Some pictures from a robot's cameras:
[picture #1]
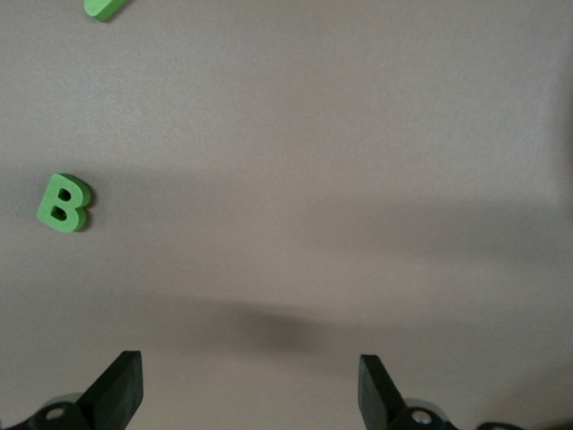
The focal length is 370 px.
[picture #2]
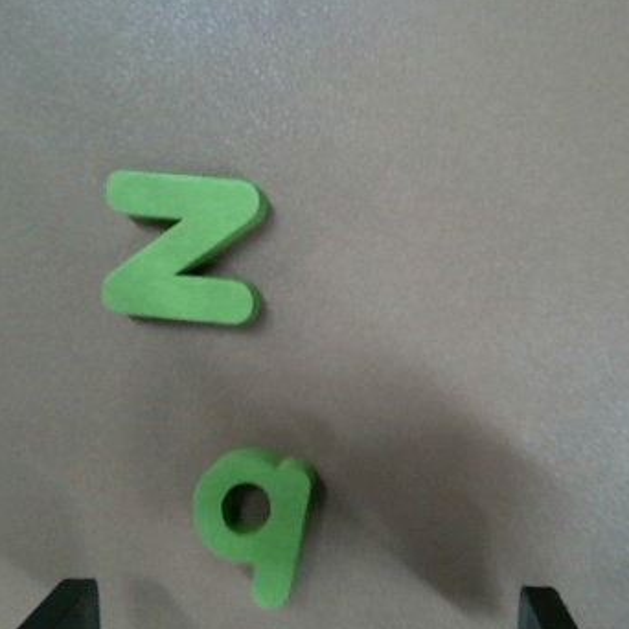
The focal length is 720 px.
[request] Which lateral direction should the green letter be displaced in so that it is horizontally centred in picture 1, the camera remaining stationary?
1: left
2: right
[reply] 2
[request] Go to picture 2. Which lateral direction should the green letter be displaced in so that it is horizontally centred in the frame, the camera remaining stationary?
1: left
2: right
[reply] 2
